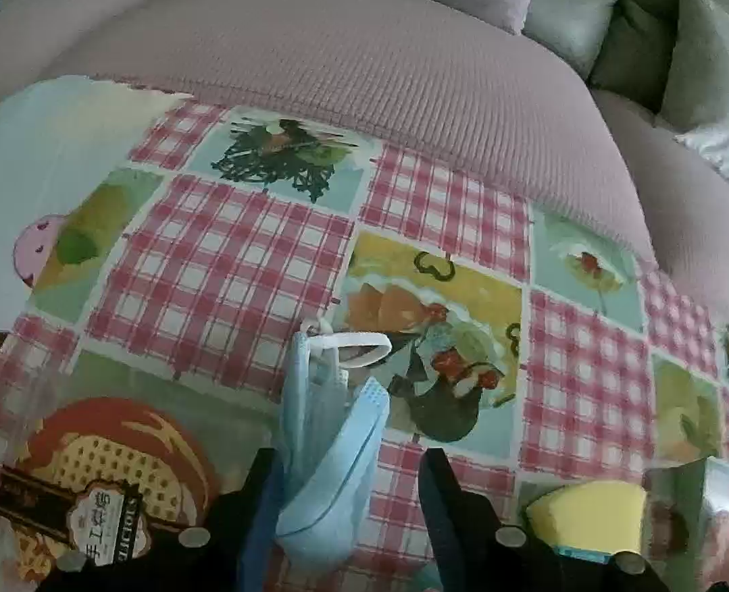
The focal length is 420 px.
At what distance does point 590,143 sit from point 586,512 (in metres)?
0.450

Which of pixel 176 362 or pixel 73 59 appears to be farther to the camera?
pixel 73 59

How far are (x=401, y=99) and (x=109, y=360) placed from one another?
13.05 inches

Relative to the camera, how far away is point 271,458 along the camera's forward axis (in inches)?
4.34

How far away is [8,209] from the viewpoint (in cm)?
20.4

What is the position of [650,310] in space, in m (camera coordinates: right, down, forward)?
(0.248, 0.003, 0.298)

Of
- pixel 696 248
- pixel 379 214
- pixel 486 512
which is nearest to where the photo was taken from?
pixel 486 512

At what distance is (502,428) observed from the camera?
0.695 feet

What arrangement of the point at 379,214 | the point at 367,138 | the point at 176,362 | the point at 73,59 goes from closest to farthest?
the point at 176,362 → the point at 379,214 → the point at 367,138 → the point at 73,59

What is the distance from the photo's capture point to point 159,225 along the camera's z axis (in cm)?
22.4

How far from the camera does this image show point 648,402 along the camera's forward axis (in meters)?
0.249

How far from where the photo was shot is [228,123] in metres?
0.284

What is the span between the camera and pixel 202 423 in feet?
0.581

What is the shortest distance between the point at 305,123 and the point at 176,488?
0.899 ft

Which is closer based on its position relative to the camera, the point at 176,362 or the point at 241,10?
the point at 176,362

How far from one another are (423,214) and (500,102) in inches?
9.62

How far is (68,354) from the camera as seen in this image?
0.571 feet

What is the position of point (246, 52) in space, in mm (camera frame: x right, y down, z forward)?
(-117, -260, 369)

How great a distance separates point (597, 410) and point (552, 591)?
213 mm

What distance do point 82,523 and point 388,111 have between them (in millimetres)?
367

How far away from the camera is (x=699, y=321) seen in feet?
1.037

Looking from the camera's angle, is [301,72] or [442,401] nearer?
[442,401]

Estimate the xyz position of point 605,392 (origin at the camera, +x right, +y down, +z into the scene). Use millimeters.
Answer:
(164, 60, 242)
